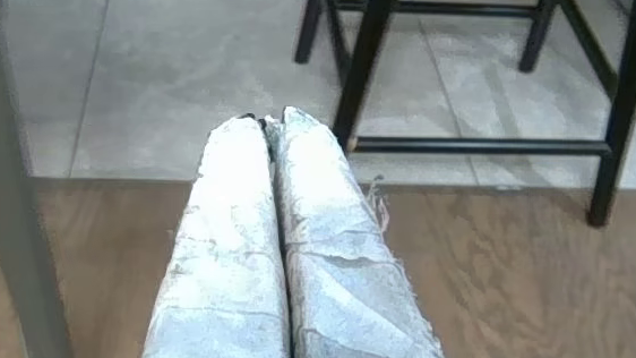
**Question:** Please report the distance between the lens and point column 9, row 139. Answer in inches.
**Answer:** Close to 17.7 inches.

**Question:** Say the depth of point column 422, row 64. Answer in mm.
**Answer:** Somewhere near 1309 millimetres.

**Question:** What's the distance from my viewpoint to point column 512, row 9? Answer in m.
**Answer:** Estimated at 1.217 metres.

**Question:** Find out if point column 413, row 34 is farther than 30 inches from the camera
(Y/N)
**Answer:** Y

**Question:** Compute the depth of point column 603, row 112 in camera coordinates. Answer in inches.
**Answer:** 50.0 inches.

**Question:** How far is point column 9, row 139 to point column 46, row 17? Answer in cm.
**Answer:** Just about 93.1 centimetres.

